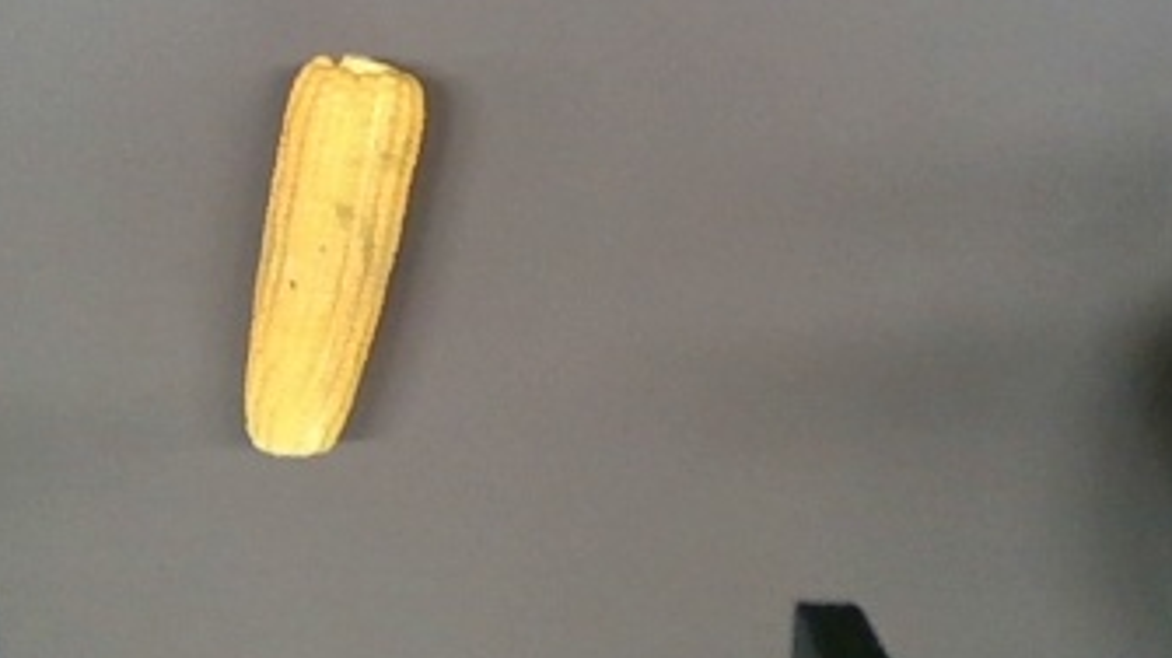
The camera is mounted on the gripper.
**What is the depth value of the corn? Tell me briefly.**
Approximately 49.2 centimetres.

**Planning a pinch grasp on the corn: how wide is it? Answer in a sentence.**
I'd put it at 4.8 centimetres.

**How long is the corn from one end to the other? Tell me briefly.**
About 15.3 centimetres.

